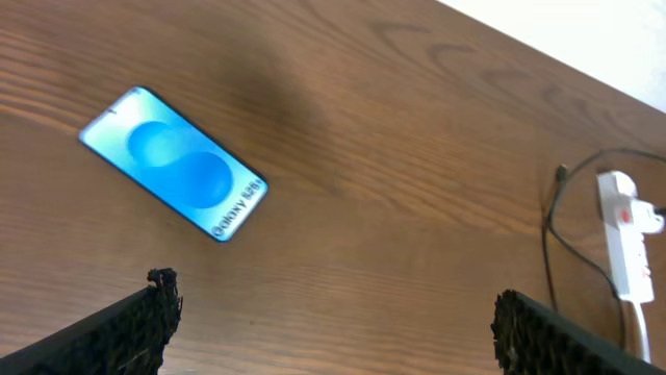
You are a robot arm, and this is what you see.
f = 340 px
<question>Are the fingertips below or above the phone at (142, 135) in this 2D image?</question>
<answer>Below.</answer>
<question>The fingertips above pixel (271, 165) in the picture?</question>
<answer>No.</answer>
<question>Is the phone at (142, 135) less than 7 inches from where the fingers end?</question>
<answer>No.</answer>
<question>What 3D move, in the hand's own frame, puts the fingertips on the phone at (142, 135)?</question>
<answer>Left by 7.0 inches, down by 0.8 inches and forward by 9.0 inches.</answer>
